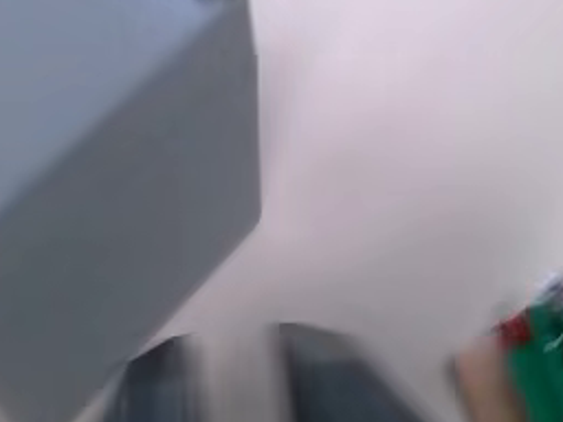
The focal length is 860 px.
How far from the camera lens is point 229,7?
0.133 m

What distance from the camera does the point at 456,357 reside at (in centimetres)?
15.3

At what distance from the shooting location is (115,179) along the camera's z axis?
0.418 feet

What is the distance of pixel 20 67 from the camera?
0.410ft

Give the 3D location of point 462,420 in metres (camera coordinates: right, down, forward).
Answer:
(0.032, 0.037, 0.153)

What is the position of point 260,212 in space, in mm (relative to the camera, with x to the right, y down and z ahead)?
(-5, 0, 177)

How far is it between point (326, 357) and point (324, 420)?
15mm

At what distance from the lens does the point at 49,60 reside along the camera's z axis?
125 millimetres

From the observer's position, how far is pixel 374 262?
6.88 inches

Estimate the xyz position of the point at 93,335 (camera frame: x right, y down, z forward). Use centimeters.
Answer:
(-3.2, 2.1, 14.3)

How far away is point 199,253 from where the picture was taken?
0.163 metres

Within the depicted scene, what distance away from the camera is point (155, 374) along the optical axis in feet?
0.310

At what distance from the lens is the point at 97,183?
0.406ft
